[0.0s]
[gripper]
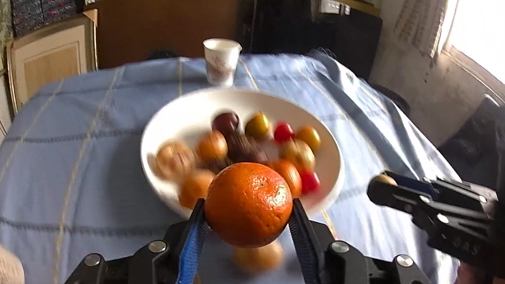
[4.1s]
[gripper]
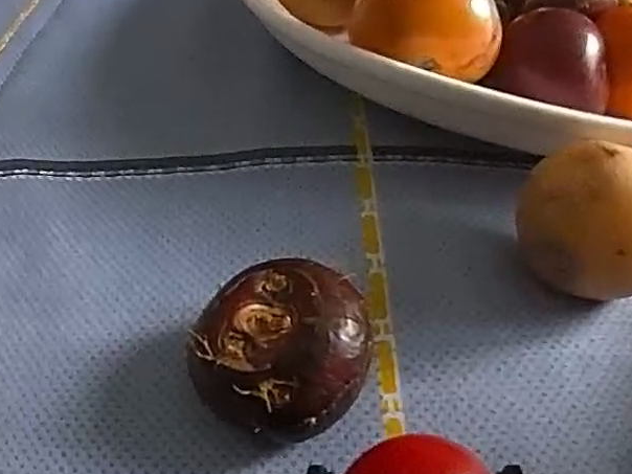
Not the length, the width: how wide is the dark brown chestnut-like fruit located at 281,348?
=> 3.7 cm wide.
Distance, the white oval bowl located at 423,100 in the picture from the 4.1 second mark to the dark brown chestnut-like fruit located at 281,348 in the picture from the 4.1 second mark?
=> ~8.6 cm
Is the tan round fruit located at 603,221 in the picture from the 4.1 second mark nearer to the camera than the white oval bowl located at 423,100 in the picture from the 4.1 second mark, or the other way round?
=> The nearer one is the tan round fruit.
